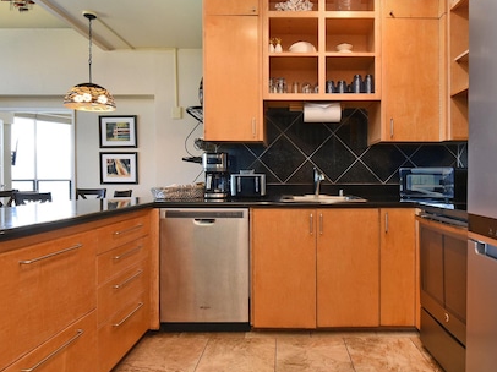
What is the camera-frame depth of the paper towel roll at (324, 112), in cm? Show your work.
Edge pixels: (302, 112), (341, 112)
True size parallel to the image plane ≈ 28.7 cm
Size in pixels = 341 − 302 = 39 px
Focal length ≈ 330 px
Distance = focal length × true size / size in pixels = 330 × 28.7 / 39 = 242.8 cm
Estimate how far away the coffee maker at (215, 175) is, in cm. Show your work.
Edge pixels: (214, 152), (217, 199)
True size parallel to the image plane ≈ 36.9 cm
Size in pixels = √((217 − 214)² + (199 − 152)²) = 47 px
Distance = focal length × true size / size in pixels = 330 × 36.9 / 47 = 259.1 cm
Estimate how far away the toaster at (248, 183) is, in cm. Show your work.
Edge pixels: (229, 184), (266, 184)
True size parallel to the image plane ≈ 28.5 cm
Size in pixels = 266 − 229 = 37 px
Distance = focal length × true size / size in pixels = 330 × 28.5 / 37 = 254.2 cm
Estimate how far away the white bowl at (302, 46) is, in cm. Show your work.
Edge pixels: (289, 47), (315, 47)
True size parallel to the image plane ≈ 19.4 cm
Size in pixels = 315 − 289 = 26 px
Distance = focal length × true size / size in pixels = 330 × 19.4 / 26 = 246.2 cm
